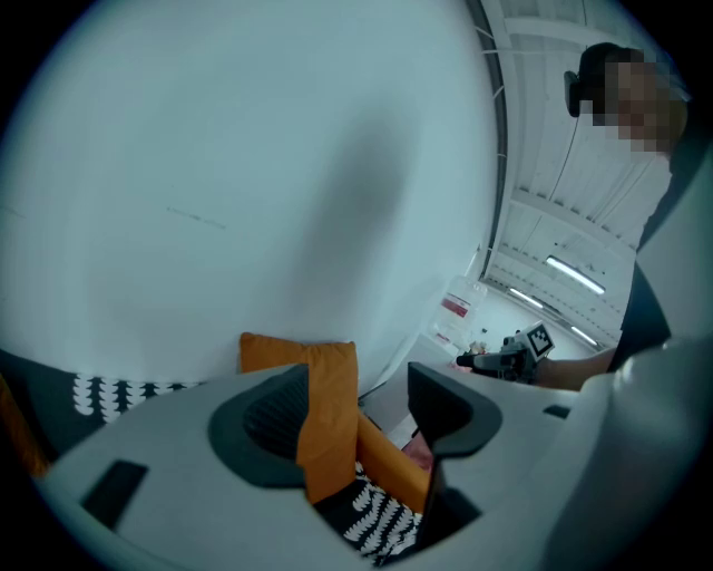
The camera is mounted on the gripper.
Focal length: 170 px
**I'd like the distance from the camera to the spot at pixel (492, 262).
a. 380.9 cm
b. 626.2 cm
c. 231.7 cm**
a.

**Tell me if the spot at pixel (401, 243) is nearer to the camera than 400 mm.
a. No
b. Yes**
a.

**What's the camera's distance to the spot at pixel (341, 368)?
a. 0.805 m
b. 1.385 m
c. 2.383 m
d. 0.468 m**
d.

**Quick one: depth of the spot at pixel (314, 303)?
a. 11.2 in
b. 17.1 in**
b.

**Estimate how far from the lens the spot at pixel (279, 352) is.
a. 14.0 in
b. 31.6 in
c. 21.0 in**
a.

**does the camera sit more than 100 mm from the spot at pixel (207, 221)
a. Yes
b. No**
a.

